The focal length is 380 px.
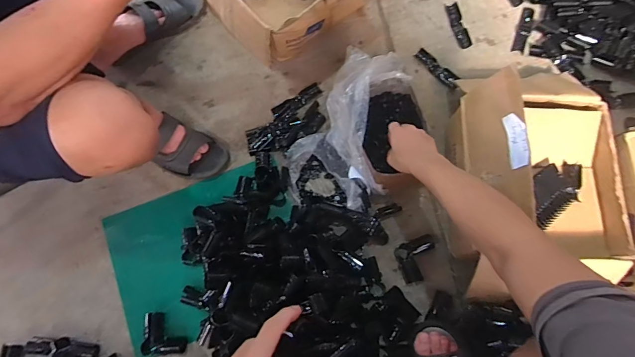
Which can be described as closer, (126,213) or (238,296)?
(238,296)

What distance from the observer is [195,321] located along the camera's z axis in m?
0.778

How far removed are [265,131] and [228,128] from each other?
93mm

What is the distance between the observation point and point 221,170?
0.864 meters

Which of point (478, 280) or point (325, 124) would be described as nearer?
point (478, 280)

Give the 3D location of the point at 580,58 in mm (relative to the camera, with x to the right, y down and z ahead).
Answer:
(633, -288, 920)

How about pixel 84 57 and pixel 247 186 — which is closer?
pixel 84 57

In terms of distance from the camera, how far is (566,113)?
2.575 ft

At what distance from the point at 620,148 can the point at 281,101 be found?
703 millimetres

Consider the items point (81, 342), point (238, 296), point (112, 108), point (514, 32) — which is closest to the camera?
point (112, 108)

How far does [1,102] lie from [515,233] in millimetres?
607

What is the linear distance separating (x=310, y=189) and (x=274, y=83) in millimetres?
281

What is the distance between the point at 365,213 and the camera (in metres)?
0.801

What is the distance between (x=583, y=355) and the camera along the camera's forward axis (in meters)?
0.325

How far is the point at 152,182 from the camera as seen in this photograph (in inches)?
34.32

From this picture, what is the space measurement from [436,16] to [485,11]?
117 mm

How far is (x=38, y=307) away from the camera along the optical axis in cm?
80.0

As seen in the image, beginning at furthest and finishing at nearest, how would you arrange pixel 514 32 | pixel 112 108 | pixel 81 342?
pixel 514 32, pixel 81 342, pixel 112 108

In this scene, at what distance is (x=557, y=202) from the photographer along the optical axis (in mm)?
738

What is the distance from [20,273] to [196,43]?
25.76 inches

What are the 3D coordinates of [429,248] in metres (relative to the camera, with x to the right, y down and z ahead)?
(0.235, 0.148, 0.803)

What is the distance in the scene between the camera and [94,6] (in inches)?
17.99

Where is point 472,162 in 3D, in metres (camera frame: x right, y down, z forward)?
(0.290, -0.030, 0.713)
